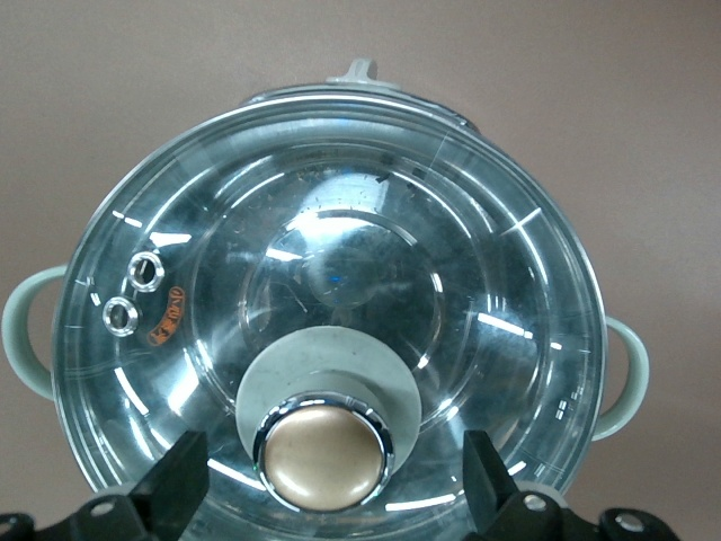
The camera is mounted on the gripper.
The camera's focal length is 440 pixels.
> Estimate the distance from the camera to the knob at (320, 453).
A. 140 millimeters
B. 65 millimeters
A.
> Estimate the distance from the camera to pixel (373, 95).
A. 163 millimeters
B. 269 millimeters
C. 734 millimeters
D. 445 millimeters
A.
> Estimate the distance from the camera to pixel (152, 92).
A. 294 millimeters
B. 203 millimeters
A.
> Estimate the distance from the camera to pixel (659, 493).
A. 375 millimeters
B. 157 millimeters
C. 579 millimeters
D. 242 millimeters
A.
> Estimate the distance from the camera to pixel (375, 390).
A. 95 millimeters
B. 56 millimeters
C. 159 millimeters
C.
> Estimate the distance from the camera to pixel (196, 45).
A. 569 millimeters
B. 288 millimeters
B.
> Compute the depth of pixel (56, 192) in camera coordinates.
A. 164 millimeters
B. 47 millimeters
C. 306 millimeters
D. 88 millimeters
C.
